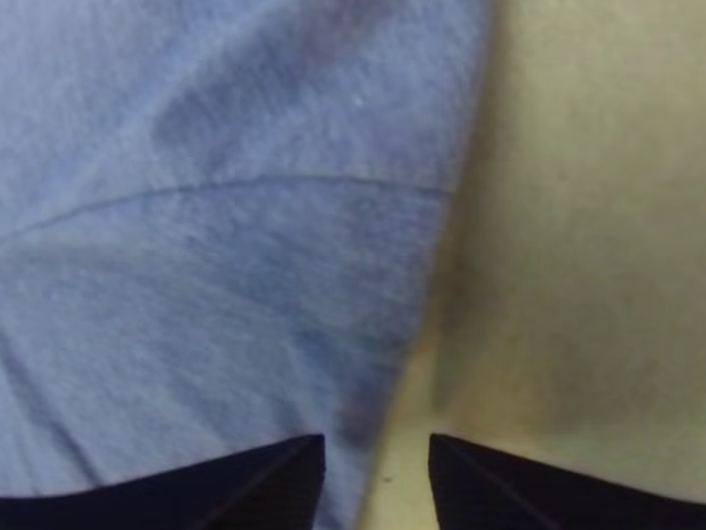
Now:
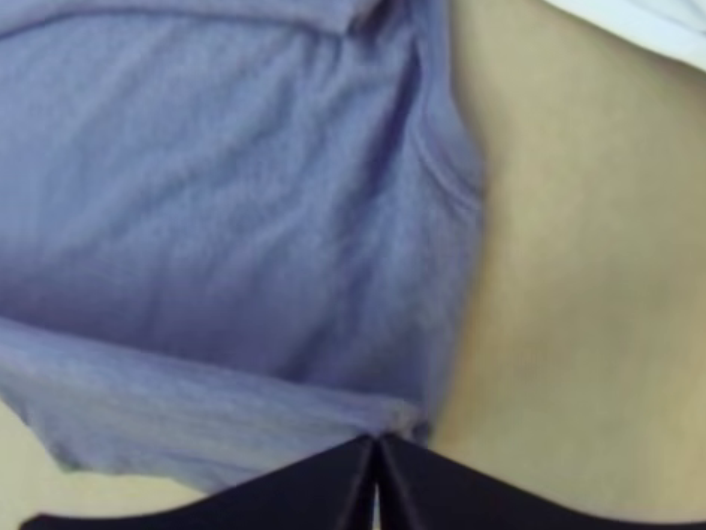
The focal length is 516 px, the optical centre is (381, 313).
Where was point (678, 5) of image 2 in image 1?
out of view
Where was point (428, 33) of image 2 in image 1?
out of view
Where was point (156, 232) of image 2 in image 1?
out of view
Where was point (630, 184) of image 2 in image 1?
out of view
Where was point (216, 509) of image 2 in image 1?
on the gripper
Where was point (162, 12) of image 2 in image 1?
out of view
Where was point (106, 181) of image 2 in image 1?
out of view
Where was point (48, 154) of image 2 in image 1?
out of view
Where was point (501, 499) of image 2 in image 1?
on the gripper
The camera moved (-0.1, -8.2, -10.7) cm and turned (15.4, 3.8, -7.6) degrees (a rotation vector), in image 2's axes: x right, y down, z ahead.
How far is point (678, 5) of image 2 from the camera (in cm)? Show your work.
Same point in image 1: out of view, so can't triangulate
Depth: about 15.1 cm
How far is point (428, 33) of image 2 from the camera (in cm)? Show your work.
Same point in image 1: out of view, so can't triangulate
Depth: about 19.1 cm
